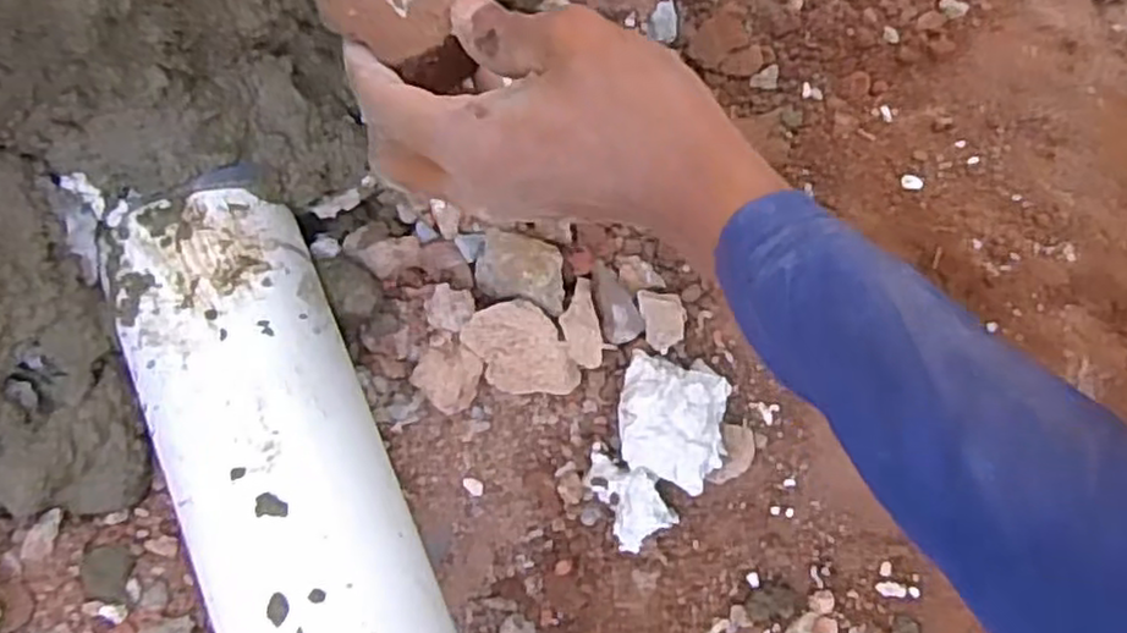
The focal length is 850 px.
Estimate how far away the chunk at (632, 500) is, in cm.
42.9
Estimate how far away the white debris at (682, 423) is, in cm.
41.8
